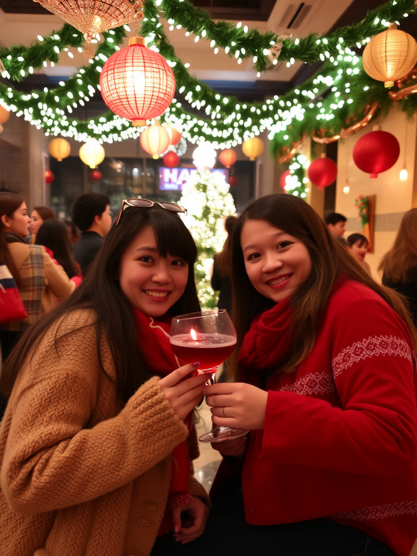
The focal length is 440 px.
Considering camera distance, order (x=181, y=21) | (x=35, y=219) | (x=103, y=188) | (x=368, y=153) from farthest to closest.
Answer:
1. (x=103, y=188)
2. (x=35, y=219)
3. (x=368, y=153)
4. (x=181, y=21)

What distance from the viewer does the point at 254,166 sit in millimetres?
11352

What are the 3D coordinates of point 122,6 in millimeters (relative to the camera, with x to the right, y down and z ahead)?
(-531, -1678, 2689)

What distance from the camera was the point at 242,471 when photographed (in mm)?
1343

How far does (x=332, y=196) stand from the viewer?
8609 mm

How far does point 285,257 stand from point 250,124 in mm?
5416

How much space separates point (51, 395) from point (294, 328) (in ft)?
2.19

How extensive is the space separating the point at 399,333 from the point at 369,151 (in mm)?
3792

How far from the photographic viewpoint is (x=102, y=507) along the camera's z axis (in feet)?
3.46

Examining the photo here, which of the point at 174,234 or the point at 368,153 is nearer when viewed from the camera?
the point at 174,234

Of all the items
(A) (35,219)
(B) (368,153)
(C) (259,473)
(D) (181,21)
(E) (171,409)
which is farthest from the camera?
(A) (35,219)

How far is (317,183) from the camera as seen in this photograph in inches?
240

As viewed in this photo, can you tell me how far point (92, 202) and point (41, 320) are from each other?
2.55 metres

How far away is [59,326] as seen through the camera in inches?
46.3

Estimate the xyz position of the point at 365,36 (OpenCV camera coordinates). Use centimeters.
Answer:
(142, -220, 396)

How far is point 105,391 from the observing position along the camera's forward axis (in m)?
1.15

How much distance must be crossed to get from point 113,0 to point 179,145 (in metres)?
6.15

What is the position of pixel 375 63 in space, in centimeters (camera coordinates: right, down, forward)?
(135, -174, 353)

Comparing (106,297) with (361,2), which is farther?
(361,2)

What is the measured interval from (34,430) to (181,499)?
20.3 inches

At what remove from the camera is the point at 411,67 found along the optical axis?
352 centimetres

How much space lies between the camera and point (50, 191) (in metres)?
10.9

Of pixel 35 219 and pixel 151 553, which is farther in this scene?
pixel 35 219
